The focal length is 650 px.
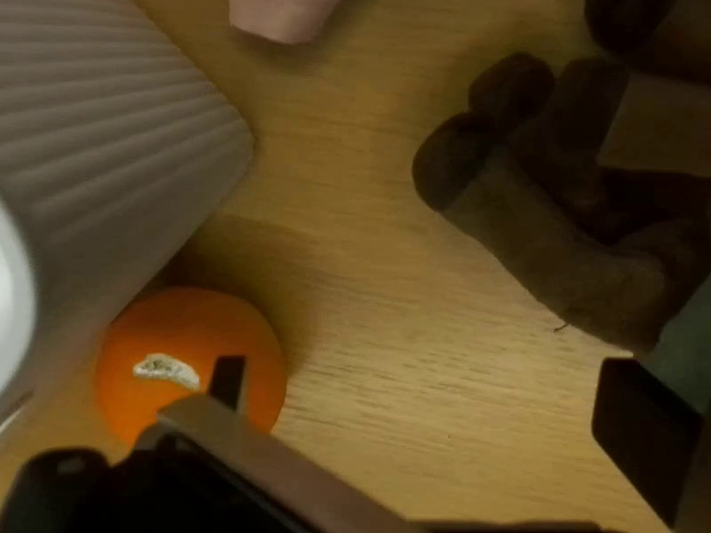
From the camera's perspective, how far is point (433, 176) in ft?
0.673

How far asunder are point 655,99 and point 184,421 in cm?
15.1

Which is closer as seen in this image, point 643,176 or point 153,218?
point 153,218

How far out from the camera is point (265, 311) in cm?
27.9

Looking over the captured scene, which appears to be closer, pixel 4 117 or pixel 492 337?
pixel 4 117

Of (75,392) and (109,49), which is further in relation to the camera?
(75,392)

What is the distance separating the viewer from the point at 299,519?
8.3 centimetres

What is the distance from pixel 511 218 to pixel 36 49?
0.456 feet

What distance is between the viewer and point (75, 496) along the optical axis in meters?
0.089

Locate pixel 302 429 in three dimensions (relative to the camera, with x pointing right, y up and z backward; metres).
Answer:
(-0.025, -0.075, -0.297)

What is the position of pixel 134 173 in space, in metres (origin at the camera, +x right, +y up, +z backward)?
(-0.054, 0.023, -0.155)

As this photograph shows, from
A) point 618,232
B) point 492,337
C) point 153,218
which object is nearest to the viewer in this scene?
point 153,218

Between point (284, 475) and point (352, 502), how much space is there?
1.1 centimetres

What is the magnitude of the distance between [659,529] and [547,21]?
0.210m

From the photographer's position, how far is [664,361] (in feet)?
0.622

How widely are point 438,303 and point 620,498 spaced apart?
0.114m

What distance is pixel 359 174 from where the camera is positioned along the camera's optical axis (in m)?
0.252

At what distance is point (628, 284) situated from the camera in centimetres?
19.9

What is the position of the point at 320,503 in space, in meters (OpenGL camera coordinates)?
(-0.005, -0.032, -0.087)

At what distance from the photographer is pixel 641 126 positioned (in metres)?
0.186

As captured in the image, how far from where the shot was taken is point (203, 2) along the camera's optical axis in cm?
24.0

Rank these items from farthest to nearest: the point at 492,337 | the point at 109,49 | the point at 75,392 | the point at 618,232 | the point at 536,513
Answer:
1. the point at 75,392
2. the point at 536,513
3. the point at 492,337
4. the point at 618,232
5. the point at 109,49

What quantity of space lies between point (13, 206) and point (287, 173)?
0.155 meters
